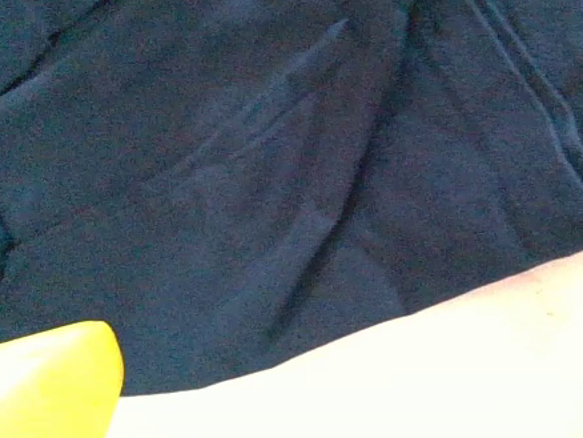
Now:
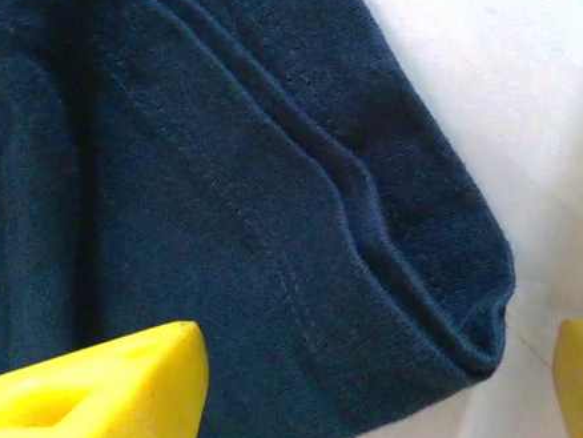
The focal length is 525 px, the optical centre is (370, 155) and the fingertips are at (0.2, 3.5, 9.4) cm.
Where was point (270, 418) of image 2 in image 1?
[476, 247]
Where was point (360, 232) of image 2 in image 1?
[562, 138]
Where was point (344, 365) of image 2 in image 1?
[535, 214]
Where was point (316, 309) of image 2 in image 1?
[523, 181]
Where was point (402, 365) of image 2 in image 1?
[575, 213]
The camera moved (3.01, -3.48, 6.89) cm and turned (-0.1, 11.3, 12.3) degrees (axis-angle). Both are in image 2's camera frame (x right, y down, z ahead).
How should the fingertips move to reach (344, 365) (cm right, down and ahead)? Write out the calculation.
Same point in image 1: (535, 214)
Lens distortion: small
Corrected for the turn = (535, 214) rotated by (0.1, -11.3, -12.3) degrees = (435, 186)
Shift in y = 186 − 365 = -179 px
Pixels from centre = 186 − 155 = 31 px
Depth = (focal length × move down − pixels from centre × move ahead) ÷ shift = (525 × (-3.48) − 31 × 6.89) ÷ (-179) = (-1827 − 213.59) ÷ (-179) = -2040.59 ÷ (-179) = 11.4 cm
Right of the camera = (x − centre x) × depth ÷ focal length = (344 − 370) × 11.4 ÷ 525 = -0.6 cm
Down from the camera = (y − centre y) × depth ÷ focal length = (365 − 155) × 11.4 ÷ 525 = 4.6 cm
Offset = (right, down, depth) − fingertips = (-0.6, 4.6, 11.4) − (0.2, 3.5, 9.4) = (-0.8, 1.1, 2.0) cm
Between the fingers? no
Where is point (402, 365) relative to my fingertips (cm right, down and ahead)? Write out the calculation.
Same point in image 1: (575, 213)
Lens distortion: small
Corrected for the turn = (575, 213) rotated by (0.1, -11.3, -12.3) degrees = (471, 177)
Shift in y = 177 − 365 = -188 px
Pixels from centre = 177 − 155 = 22 px
Depth = (focal length × move down − pixels from centre × move ahead) ÷ shift = (525 × (-3.48) − 22 × 6.89) ÷ (-188) = (-1827 − 151.58) ÷ (-188) = -1978.58 ÷ (-188) = 10.5 cm
Right of the camera = (x − centre x) × depth ÷ focal length = (402 − 370) × 10.5 ÷ 525 = 0.6 cm
Down from the camera = (y − centre y) × depth ÷ focal length = (365 − 155) × 10.5 ÷ 525 = 4.2 cm
Offset = (right, down, depth) − fingertips = (0.6, 4.2, 10.5) − (0.2, 3.5, 9.4) = (0.4, 0.7, 1.1) cm
Between the fingers? maybe
